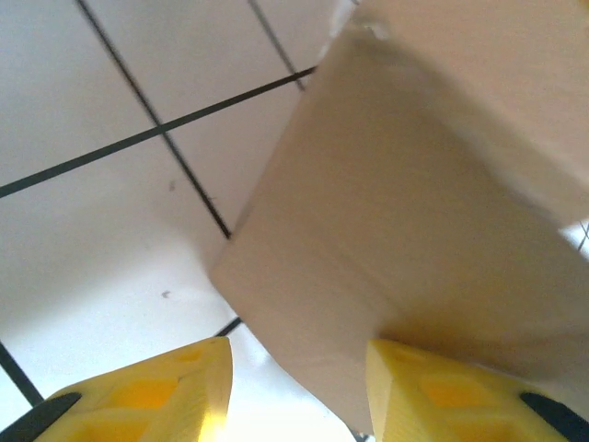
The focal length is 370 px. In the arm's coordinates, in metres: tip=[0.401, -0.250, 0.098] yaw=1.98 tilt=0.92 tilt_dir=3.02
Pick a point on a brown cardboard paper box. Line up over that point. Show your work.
Brown cardboard paper box: at (433, 152)
Going straight down, the gripper lands at: (189, 346)
Offset right in the image ≈ -0.003 m
Offset up in the image ≈ 0.035 m
Image right, in the arm's axes = (cos(yaw), sin(yaw)) = (cos(1.98), sin(1.98)) = (-0.398, 0.917)
Image up, in the arm's axes = (-sin(yaw), cos(yaw)) = (-0.917, -0.398)
Move = offset right × image right + offset up × image up = -0.003 × (-0.398, 0.917) + 0.035 × (-0.917, -0.398) = (-0.031, -0.017) m
New position = tip + move = (0.401, -0.250) + (-0.031, -0.017) = (0.370, -0.267) m
Length of the move = √((-0.031)² + (-0.017)²) = 0.035 m
Lined up already (within 0.02 m)? 0.035 ≥ 0.02, so no
